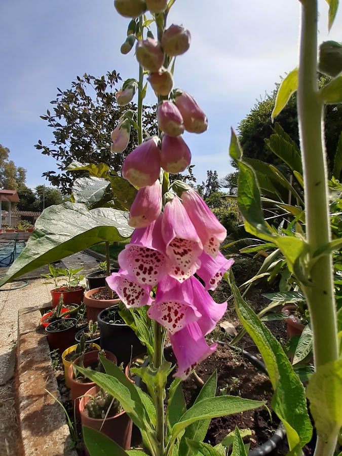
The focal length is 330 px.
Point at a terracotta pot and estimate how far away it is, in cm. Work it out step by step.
Position in the image: (109, 424)
Endpoints: (80, 400), (130, 442)
Span in the image = √((130 − 80)² + (442 − 400)²) = 65 px
True span ≈ 14.5 cm
Depth = focal length × true span / span in the image = 330 × 14.5 / 65 = 73.6 cm
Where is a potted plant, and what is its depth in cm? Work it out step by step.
Position in the image: (82, 379)
Endpoints: (71, 396), (101, 350)
Span in the image = √((101 − 71)² + (396 − 350)²) = 55 px
True span ≈ 15.2 cm
Depth = focal length × true span / span in the image = 330 × 15.2 / 55 = 91.2 cm
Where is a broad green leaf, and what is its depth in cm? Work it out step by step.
Position in the image: (277, 374)
Endpoints: (231, 272), (306, 442)
Span in the image = √((306 − 231)² + (442 − 272)²) = 186 px
True span ≈ 18.1 cm
Depth = focal length × true span / span in the image = 330 × 18.1 / 186 = 32.1 cm
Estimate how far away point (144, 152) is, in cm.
38.7
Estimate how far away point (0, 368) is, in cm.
113.2
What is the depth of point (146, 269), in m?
0.40
